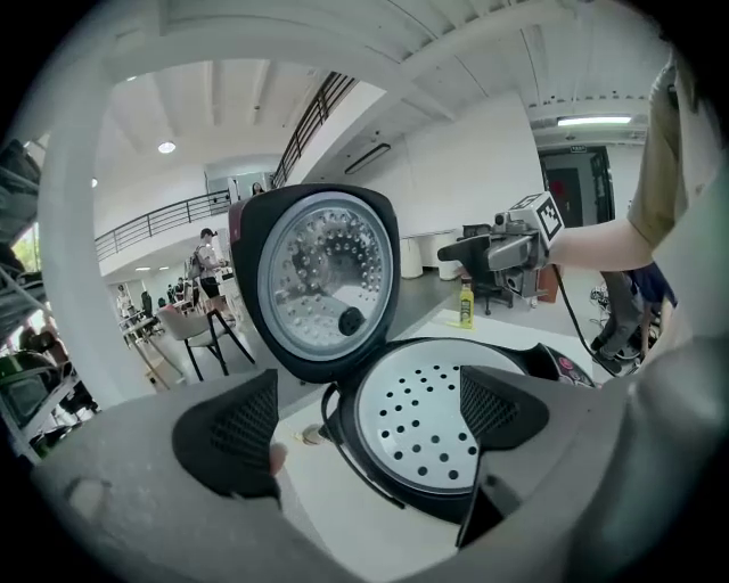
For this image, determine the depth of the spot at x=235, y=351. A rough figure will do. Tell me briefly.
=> Somewhere near 6 feet.
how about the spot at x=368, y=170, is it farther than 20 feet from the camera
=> No.
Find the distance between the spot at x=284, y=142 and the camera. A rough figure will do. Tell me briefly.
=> 16 feet.
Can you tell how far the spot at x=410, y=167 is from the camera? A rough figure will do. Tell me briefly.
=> Roughly 9 feet from the viewpoint.
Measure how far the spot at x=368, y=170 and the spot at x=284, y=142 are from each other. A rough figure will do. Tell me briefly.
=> Around 14 feet, point to point.
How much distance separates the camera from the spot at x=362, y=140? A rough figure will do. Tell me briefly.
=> Somewhere near 8 feet.
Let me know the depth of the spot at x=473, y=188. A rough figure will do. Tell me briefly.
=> I'd say 7 feet.
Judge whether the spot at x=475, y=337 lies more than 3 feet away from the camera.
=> No.
